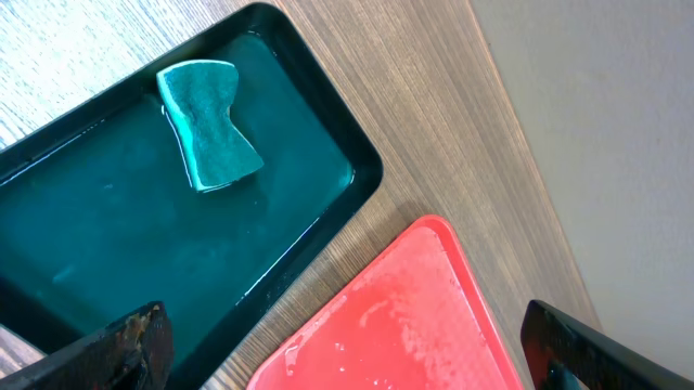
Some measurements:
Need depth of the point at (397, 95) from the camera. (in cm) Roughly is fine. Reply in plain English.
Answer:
40 cm from the camera.
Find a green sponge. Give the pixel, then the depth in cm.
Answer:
(211, 141), 26 cm
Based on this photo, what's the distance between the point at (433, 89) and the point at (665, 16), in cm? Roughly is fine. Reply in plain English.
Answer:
It comes to 23 cm.
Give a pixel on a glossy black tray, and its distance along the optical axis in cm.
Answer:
(108, 238), 24 cm
